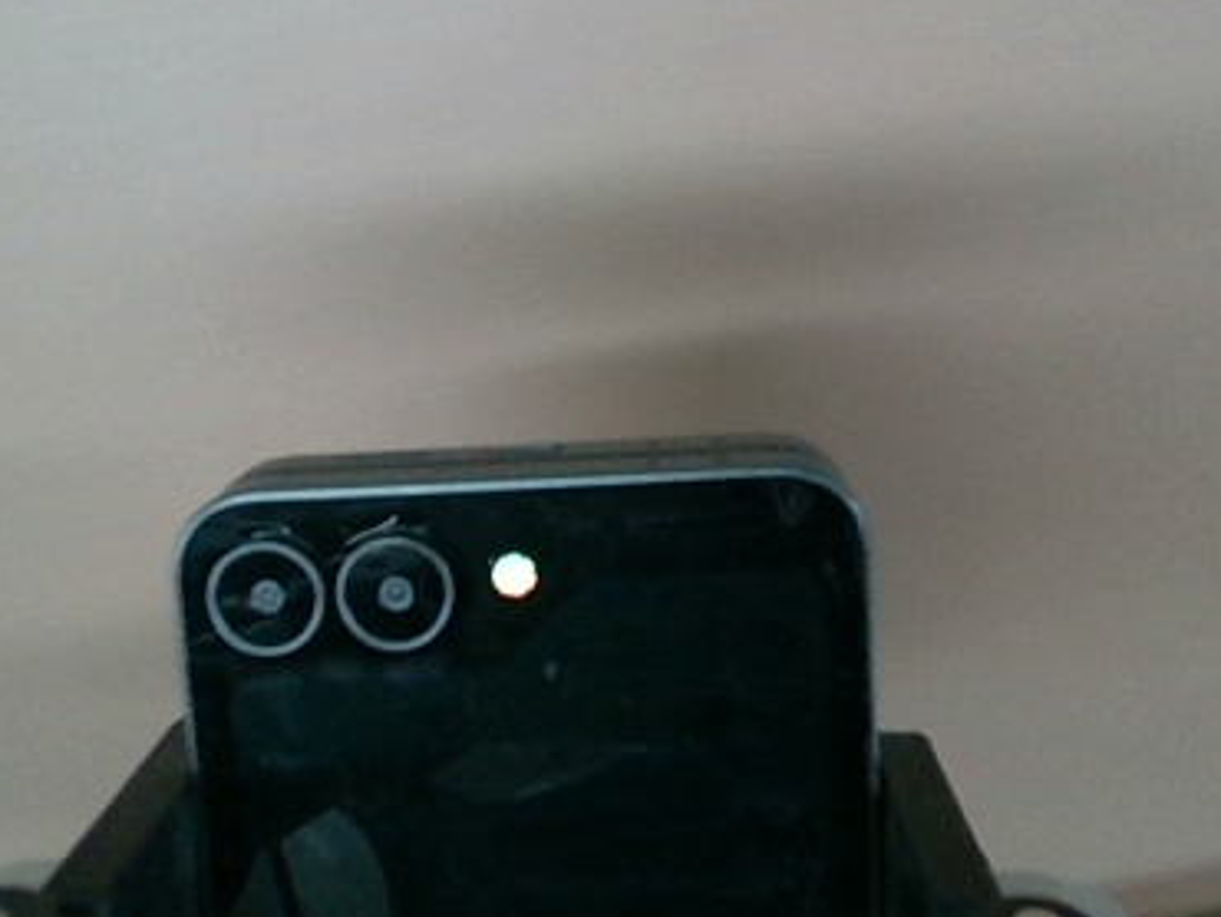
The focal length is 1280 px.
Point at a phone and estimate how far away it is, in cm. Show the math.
Position in the image: (536, 730)
Edge pixels: (200, 777), (876, 748)
Span in the image = √((876 - 200)² + (777 - 748)²) = 677 px
Real span ≈ 7.4 cm
Distance from the camera = focal length · real span / span in the image = 1280 · 7.4 / 677 = 14.0 cm
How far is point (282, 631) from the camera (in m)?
0.137
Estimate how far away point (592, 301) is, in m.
0.301
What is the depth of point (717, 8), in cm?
28.9
